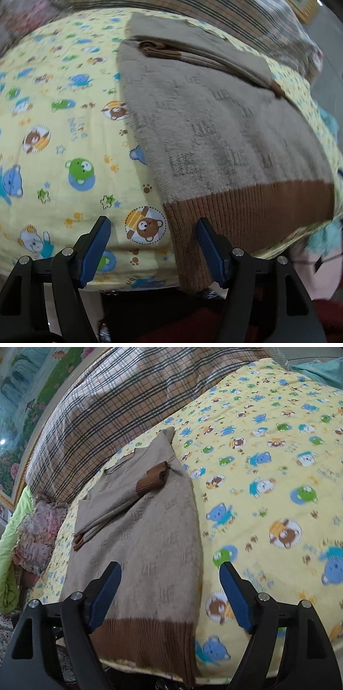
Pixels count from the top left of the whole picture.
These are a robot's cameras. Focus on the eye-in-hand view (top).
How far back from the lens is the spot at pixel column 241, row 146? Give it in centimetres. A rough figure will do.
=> 17
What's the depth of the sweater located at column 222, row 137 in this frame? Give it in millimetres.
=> 163
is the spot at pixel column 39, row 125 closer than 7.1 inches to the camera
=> Yes.
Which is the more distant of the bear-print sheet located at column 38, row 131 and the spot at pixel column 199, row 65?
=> spot at pixel column 199, row 65
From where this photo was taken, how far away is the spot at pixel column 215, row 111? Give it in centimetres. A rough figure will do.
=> 18
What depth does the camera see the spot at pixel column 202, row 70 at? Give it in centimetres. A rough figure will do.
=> 24
